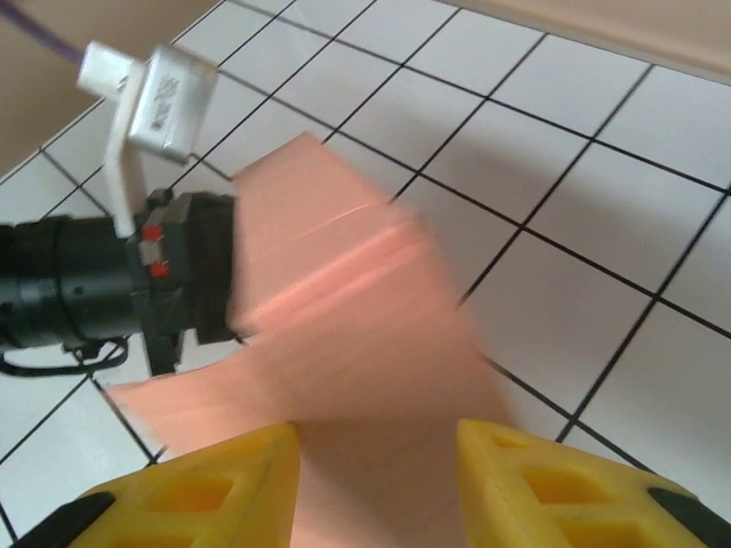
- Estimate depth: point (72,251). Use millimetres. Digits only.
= 186
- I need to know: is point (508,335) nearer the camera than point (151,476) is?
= No.
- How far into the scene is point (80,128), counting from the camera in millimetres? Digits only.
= 523
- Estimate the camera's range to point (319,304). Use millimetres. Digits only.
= 94
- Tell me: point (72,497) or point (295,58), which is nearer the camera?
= point (72,497)
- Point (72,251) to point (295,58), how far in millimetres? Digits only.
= 387
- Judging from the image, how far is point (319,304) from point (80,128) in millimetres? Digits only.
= 568
